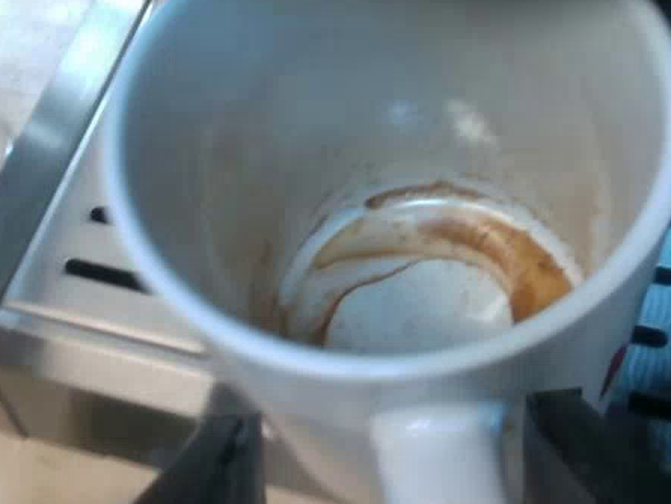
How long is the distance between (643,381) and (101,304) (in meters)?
0.13

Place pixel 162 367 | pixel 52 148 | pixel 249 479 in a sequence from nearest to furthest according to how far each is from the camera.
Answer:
pixel 249 479 → pixel 162 367 → pixel 52 148

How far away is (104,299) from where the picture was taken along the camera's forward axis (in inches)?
9.21

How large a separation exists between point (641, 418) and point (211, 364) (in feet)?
0.33

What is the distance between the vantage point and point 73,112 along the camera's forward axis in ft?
0.87

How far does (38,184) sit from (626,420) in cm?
16.5

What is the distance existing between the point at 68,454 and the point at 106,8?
0.13 metres

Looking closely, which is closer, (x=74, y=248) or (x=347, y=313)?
(x=347, y=313)

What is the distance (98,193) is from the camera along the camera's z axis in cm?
24.9

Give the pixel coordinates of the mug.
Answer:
(400, 154)

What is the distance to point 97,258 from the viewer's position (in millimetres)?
240

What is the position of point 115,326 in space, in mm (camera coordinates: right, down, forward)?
(-54, 18, 230)

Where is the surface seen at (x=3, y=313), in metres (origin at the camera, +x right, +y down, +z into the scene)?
(-0.083, 0.015, 0.238)

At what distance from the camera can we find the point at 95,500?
26.7 cm

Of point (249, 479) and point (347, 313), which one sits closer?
point (249, 479)

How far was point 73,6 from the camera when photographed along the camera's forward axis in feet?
1.18

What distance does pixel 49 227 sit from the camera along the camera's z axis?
24.8 centimetres

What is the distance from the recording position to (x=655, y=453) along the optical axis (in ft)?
0.64
